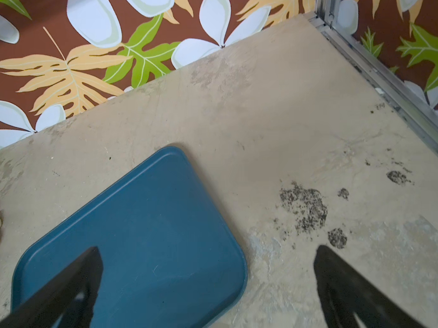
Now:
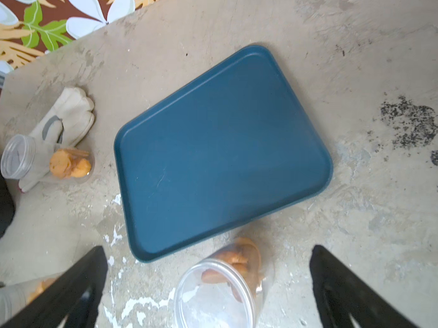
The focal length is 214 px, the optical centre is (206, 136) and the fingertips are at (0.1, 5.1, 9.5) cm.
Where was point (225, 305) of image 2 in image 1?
out of view
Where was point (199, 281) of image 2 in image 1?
out of view
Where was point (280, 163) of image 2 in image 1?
[199, 268]
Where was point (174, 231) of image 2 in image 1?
out of view
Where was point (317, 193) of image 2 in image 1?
[238, 299]
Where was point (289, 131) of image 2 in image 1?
[203, 230]
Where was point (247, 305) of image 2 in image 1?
out of view
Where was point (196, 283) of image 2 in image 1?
out of view
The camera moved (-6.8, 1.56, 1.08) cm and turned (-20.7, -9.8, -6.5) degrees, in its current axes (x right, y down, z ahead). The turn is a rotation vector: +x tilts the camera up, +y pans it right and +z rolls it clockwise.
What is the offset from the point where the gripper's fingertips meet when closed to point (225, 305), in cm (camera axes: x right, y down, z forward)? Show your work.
In image 1: out of view, so can't triangulate
Depth: about 16.0 cm
Right of the camera: about 1.5 cm
Down from the camera: about 11.8 cm
Offset = (right, down, depth) - fingertips = (1.5, 11.8, 16.0) - (0.1, 5.1, 9.5) = (1.4, 6.7, 6.5) cm
Between the fingers? no
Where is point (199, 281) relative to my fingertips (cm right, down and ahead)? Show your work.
In image 1: out of view, so can't triangulate
Depth: about 17.2 cm
Right of the camera: about -0.6 cm
Down from the camera: about 10.8 cm
Offset = (right, down, depth) - fingertips = (-0.6, 10.8, 17.2) - (0.1, 5.1, 9.5) = (-0.7, 5.7, 7.7) cm
Between the fingers? no
